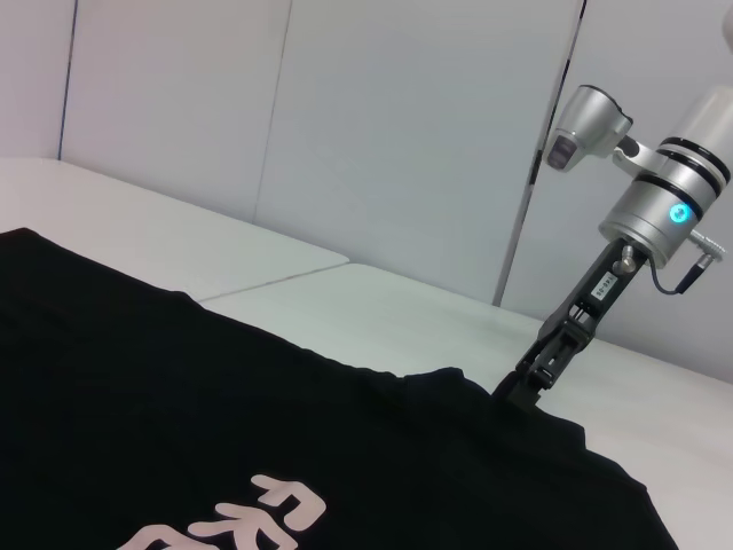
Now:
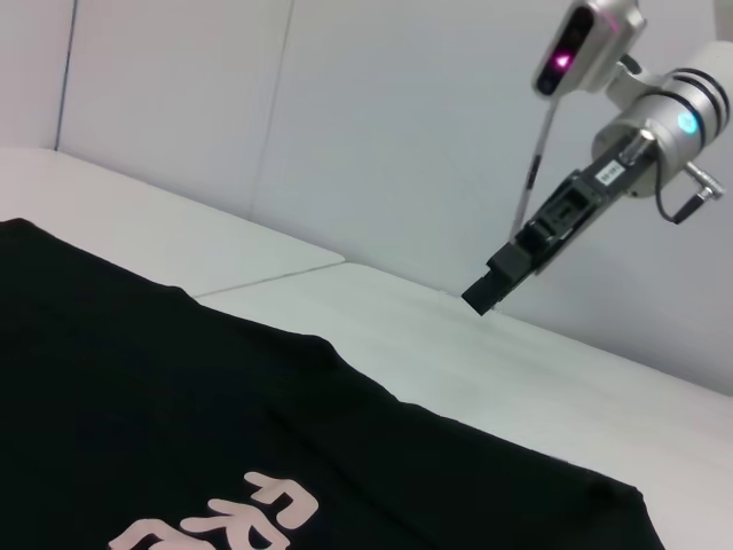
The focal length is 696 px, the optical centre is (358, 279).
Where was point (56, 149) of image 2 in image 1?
[59, 159]
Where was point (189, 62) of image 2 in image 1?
[189, 68]
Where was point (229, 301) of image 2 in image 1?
[234, 305]
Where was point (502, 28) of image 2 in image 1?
[500, 24]
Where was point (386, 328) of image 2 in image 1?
[392, 328]
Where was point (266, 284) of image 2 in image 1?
[270, 287]
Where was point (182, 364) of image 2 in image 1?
[187, 369]
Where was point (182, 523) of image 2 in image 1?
[190, 527]
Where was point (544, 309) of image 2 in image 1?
[550, 305]
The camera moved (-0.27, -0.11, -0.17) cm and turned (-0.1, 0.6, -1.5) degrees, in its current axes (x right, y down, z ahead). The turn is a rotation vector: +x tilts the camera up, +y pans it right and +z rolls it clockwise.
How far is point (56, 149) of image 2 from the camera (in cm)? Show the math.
In image 1: (59, 159)
Lens distortion: small
Corrected for the turn = (59, 159) rotated by (0.1, -0.6, 1.5) degrees = (54, 149)
Shift in x = 54 − 56 = -2 px, too small to triangulate
Depth by eye ≈ 111.6 cm
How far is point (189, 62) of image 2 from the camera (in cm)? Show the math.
In image 1: (189, 68)
Lens distortion: small
Corrected for the turn = (189, 68) rotated by (0.1, -0.6, 1.5) degrees = (187, 62)
Shift in x = 187 − 189 = -2 px, too small to triangulate
Depth by eye ≈ 98.4 cm
